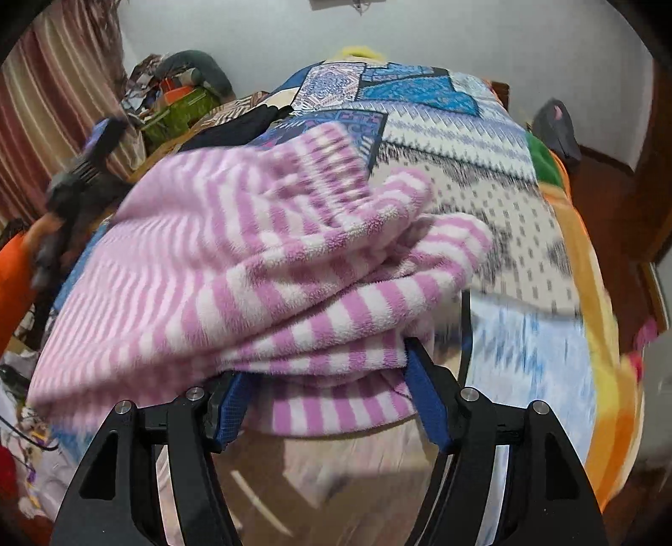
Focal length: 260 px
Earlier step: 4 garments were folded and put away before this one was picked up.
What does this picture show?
A gripper is holding a striped pink and white cloth over a bed with a patchwork-patterned cover, while a person's hand holds a dark device on the left.

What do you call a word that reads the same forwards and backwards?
A palindrome

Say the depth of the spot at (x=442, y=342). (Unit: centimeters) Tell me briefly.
Roughly 14.0 cm from the viewpoint.

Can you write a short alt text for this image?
A gripper lifts a soft striped cloth above a bed in a bedroom.

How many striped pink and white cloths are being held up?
Just one

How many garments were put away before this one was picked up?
4 garments were put away before this one.

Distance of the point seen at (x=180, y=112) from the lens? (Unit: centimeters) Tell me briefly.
Close to 117.0 cm.

